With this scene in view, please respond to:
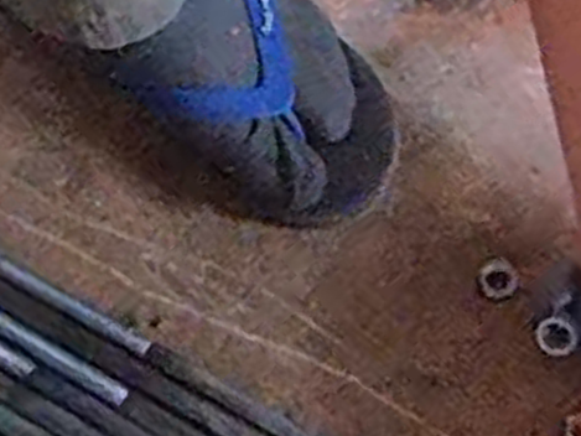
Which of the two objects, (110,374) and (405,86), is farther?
(405,86)

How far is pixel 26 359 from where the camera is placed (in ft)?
1.516

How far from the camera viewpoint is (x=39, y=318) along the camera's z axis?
47.1 cm

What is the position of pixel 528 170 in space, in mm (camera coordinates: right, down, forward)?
(122, -24, 497)

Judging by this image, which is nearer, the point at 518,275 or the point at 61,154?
the point at 518,275

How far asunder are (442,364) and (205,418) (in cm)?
11.5

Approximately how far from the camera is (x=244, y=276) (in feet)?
1.606

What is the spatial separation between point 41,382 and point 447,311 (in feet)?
0.638

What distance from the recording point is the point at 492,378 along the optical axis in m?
0.459

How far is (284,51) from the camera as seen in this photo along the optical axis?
19.19 inches

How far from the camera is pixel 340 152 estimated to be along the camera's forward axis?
19.19 inches

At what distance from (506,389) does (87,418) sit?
7.60 inches

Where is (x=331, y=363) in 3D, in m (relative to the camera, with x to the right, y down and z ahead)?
(0.020, 0.070, 0.470)

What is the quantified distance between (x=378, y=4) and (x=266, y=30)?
0.290ft

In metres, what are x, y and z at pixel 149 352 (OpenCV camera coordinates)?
(-0.066, 0.063, 0.463)

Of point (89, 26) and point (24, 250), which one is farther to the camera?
point (24, 250)

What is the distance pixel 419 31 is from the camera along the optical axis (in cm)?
54.2

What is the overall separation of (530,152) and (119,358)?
231mm

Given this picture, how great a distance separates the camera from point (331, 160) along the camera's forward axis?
485 millimetres

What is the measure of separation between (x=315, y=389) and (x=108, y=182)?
0.154 metres

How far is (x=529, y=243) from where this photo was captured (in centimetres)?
48.0
